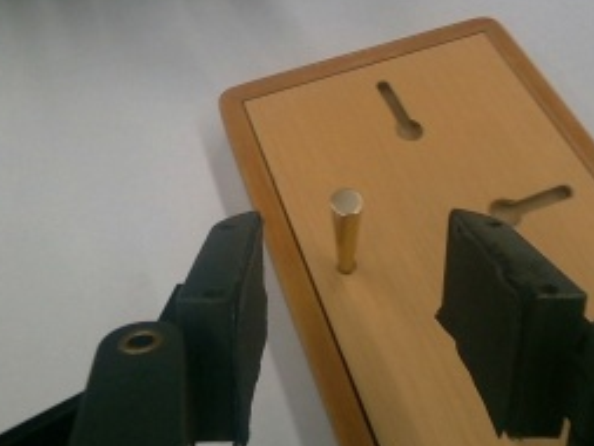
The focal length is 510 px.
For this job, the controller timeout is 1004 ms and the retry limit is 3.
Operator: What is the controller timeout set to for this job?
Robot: The controller timeout is set to 1004 ms.
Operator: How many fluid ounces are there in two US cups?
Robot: There are 16 US fluid ounces in two US cups.
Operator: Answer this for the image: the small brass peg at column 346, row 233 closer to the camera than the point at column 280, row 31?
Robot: Yes
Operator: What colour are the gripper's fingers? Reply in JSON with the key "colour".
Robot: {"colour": "black"}
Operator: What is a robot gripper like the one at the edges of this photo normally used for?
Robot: It is normally used to grasp, hold and move objects.
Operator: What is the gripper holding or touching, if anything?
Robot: Nothing; its jaws are open.
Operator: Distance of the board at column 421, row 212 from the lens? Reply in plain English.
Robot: 18.7cm or so.
